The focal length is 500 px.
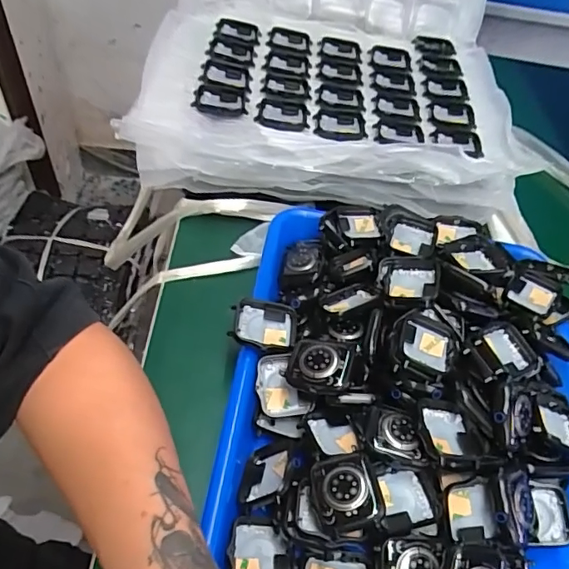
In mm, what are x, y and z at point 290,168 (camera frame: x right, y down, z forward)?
(7, -97, 456)

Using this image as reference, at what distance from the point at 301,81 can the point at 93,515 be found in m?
0.45

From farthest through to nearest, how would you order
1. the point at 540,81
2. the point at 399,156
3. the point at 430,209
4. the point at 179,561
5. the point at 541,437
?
the point at 540,81, the point at 430,209, the point at 399,156, the point at 541,437, the point at 179,561

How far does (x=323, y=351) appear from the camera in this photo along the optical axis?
12.73 inches

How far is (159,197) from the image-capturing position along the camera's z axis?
1.876 ft

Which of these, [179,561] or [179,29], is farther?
[179,29]

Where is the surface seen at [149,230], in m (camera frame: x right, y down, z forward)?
(-0.130, -0.049, 0.504)

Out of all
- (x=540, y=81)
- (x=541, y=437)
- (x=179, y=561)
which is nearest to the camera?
(x=179, y=561)

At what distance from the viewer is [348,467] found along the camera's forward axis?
0.889 feet

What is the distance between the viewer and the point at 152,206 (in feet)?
1.91

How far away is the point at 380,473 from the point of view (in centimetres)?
28.3

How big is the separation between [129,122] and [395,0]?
1.236ft

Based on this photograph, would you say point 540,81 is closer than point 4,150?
Yes

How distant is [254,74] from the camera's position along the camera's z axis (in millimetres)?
538

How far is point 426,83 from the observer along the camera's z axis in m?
0.56

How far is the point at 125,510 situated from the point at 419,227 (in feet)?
1.00

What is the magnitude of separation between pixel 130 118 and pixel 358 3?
1.124 feet

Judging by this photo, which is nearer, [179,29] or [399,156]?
[399,156]

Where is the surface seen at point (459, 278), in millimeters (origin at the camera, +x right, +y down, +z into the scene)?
(129, -3, 366)

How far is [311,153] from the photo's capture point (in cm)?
44.3

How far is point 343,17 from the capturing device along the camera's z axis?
25.42 inches

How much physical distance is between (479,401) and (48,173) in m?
1.34

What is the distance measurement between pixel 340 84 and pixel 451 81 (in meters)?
0.12
